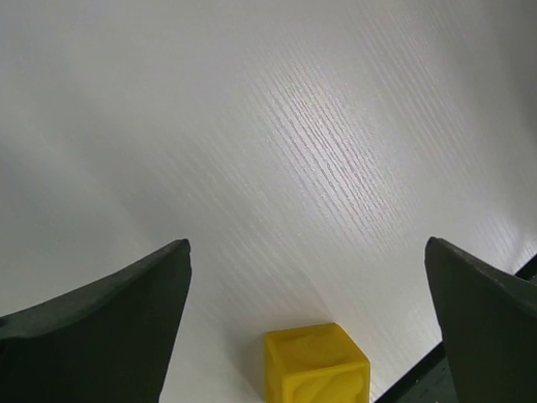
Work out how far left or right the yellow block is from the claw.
It comes to 0.004 m right.
